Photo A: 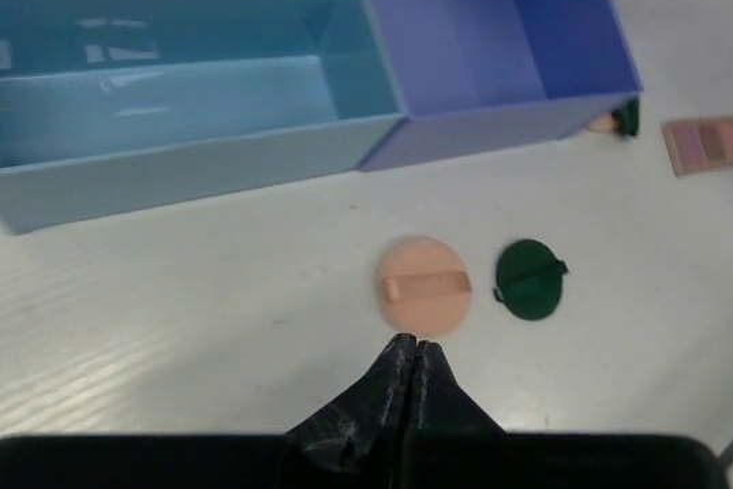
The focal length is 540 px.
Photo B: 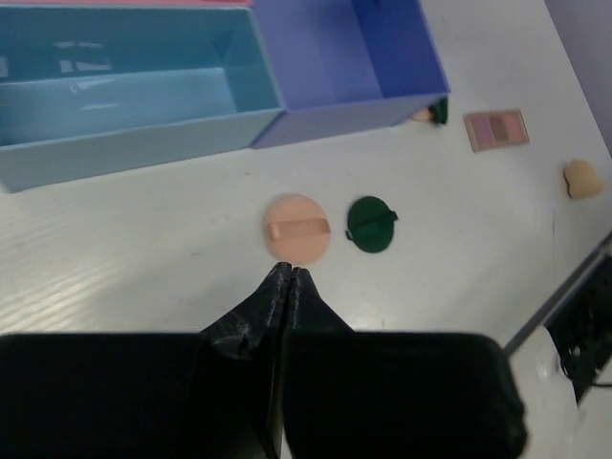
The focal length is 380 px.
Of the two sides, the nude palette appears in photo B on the right.
